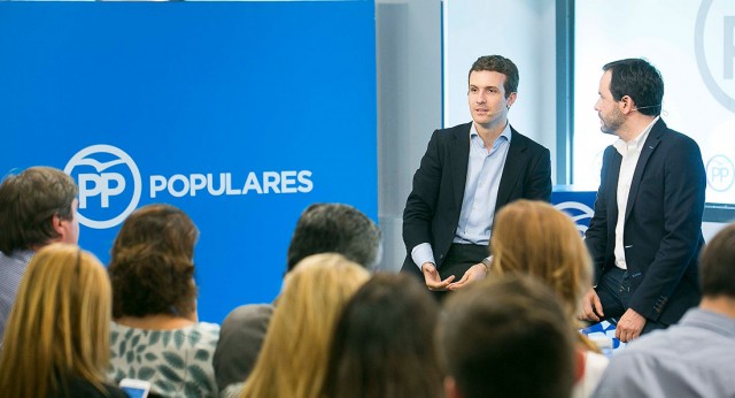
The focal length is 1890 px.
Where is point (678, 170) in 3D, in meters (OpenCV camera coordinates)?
(1.31, -0.12, 7.93)

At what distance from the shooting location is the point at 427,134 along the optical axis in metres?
11.5

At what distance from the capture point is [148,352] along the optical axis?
4.83 metres

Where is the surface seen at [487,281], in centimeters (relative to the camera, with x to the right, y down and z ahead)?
(20, 14, 315)

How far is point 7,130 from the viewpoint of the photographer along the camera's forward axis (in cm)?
925

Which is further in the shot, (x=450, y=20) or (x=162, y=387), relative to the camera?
(x=450, y=20)

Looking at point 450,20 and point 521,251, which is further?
point 450,20

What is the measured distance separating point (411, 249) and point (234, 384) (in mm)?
4058

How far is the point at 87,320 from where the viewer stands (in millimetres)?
4026

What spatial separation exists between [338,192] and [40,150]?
5.99ft

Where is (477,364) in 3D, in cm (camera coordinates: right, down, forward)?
(16, 23, 267)

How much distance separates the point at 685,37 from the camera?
11971 mm

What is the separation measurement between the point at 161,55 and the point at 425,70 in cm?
237

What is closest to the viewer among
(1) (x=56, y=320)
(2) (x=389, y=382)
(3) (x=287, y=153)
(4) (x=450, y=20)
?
(2) (x=389, y=382)

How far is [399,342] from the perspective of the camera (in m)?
3.17

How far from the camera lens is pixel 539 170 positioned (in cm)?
867

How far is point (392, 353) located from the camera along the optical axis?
315cm

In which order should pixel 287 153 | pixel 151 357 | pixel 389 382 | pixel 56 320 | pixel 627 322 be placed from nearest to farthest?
pixel 389 382
pixel 56 320
pixel 151 357
pixel 627 322
pixel 287 153

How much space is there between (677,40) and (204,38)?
3.58 metres

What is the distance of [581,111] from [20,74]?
567 cm

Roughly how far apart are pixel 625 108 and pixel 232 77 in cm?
255

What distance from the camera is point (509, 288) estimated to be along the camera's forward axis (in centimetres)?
291

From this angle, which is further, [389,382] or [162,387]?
[162,387]
